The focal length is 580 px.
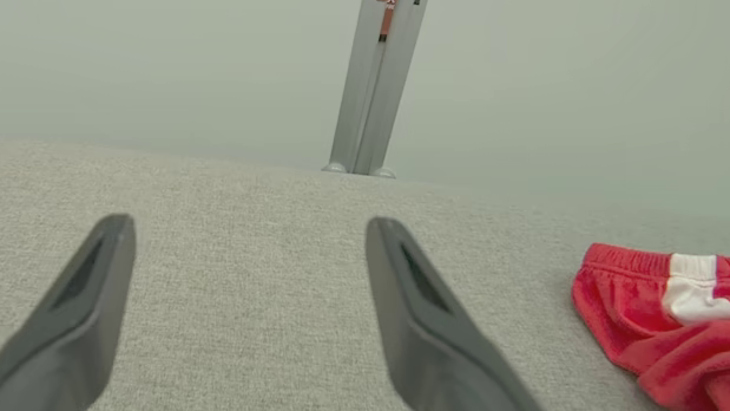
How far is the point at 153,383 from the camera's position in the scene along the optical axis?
9.45 inches

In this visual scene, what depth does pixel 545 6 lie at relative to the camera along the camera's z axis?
77.0 cm

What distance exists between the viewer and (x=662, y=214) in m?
0.56

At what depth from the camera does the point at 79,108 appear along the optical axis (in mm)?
704

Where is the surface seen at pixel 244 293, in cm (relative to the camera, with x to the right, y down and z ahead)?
(-6.4, 4.8, 30.7)

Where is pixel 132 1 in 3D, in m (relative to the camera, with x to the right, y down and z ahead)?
(-0.278, -0.251, 0.658)

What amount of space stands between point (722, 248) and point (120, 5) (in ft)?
2.12

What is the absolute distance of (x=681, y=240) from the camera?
0.51m

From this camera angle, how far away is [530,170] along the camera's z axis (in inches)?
34.82

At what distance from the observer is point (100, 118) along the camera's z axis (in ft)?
2.35

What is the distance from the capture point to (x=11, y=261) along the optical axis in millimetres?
284

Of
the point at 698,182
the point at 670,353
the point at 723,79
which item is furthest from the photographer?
the point at 698,182

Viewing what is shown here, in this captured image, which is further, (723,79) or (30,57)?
(723,79)

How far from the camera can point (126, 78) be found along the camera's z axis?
2.296 feet

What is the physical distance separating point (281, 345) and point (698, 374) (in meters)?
0.18

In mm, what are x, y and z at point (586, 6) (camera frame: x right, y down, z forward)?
(265, -244, 779)

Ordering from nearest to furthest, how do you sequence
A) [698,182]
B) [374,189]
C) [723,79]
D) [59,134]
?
[374,189], [59,134], [723,79], [698,182]

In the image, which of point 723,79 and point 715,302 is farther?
point 723,79

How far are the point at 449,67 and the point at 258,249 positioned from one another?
514mm

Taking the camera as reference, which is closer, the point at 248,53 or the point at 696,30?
the point at 248,53

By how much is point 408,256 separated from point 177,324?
209 millimetres

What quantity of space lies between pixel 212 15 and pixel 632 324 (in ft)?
1.84

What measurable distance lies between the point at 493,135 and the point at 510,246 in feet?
1.46
